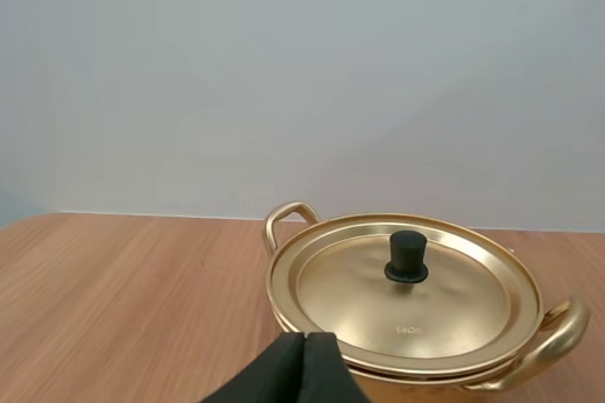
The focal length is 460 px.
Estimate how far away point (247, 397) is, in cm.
8.1
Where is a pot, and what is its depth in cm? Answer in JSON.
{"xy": [440, 323], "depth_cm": 24.5}
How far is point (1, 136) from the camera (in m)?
0.457
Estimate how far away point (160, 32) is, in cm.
40.7
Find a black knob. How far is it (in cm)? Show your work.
Pixel: (407, 268)
Edges: (406, 231), (406, 282)
Apparent size = 282 - 231 = 51 px
Physical size ≈ 3.1 cm
Depth = focal length × physical size / apparent size = 460 × 3.1 / 51 = 28.0 cm
